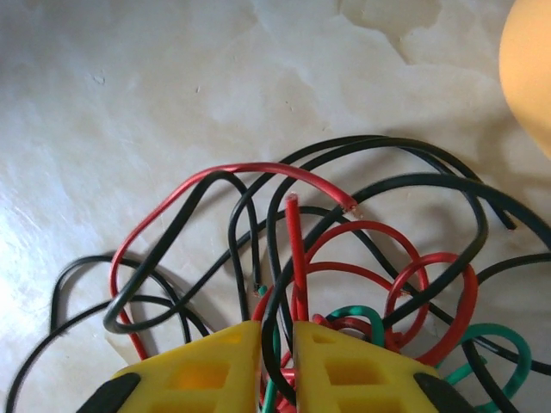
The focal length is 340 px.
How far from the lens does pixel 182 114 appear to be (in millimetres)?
148

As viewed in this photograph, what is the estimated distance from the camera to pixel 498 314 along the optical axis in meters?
0.133

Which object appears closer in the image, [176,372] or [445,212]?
[176,372]

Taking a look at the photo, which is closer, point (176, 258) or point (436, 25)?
point (436, 25)

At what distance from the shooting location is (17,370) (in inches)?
6.76

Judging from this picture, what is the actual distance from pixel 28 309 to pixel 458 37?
0.229 m

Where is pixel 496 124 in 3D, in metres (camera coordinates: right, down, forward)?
(0.084, -0.033, 0.128)

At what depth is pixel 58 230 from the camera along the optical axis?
0.162 metres

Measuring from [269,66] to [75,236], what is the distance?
0.120 m

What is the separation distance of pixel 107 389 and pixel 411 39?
14.7 cm

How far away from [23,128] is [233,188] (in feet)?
0.356

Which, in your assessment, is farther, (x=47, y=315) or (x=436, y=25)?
(x=47, y=315)

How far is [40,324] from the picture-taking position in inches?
6.60

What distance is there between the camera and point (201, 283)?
0.151m

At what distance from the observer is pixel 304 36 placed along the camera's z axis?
137 mm

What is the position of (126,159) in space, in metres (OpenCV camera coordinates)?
(-0.068, -0.023, 0.154)

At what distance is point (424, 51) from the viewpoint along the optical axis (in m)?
0.130

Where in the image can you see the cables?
[344, 258]
